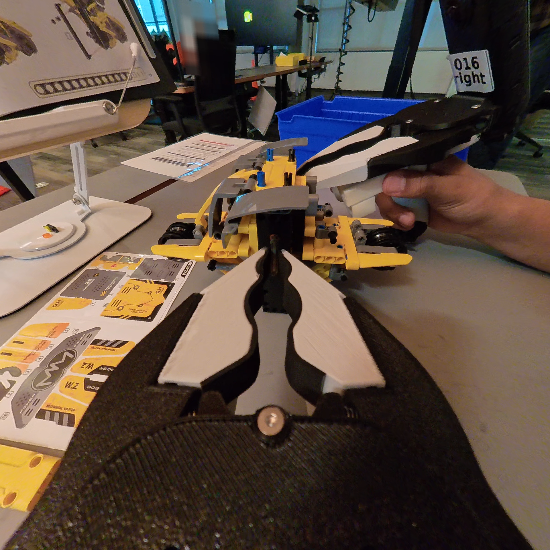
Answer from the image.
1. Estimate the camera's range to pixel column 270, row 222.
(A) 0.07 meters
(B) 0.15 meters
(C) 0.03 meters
B
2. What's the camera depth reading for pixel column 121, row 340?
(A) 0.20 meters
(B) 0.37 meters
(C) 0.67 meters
A
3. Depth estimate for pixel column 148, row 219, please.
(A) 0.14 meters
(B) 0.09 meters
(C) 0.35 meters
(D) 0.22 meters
C
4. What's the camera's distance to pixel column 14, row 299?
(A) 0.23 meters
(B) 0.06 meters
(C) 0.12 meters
A
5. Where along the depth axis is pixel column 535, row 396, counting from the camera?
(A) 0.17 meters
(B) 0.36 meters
A
